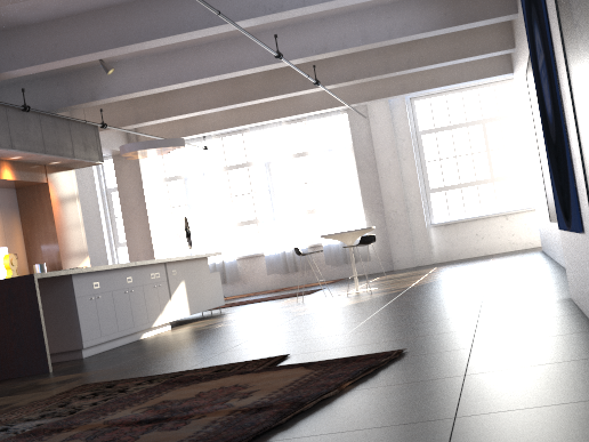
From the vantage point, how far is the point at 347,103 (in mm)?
19035

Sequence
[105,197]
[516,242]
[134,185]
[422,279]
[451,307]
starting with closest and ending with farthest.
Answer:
[451,307], [422,279], [134,185], [516,242], [105,197]

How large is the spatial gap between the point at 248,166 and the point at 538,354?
1841 centimetres

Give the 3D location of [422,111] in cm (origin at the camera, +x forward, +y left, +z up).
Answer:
(2286, -289, 246)

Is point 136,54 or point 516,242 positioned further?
point 516,242

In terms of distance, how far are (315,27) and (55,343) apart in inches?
242

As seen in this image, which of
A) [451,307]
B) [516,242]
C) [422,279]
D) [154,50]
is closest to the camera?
[451,307]

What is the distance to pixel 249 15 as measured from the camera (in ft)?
38.2

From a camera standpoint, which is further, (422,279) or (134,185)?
(134,185)

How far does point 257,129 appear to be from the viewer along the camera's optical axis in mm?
23343

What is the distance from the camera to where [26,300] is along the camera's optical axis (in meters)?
9.68

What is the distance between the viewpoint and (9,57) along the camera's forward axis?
40.1 ft

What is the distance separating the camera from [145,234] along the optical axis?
20897 mm

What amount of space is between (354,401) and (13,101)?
1184 cm

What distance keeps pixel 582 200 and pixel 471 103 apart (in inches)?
685

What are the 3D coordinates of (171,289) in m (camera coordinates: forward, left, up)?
(13.87, 1.69, -0.94)

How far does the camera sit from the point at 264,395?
5.27 m

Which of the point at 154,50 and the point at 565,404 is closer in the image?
the point at 565,404

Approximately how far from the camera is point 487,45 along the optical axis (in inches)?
661

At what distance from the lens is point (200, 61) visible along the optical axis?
14.8m

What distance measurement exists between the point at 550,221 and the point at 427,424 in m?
10.8

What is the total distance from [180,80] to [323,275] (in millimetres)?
9139

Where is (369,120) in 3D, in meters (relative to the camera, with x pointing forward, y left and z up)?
(22.81, -1.68, 2.25)
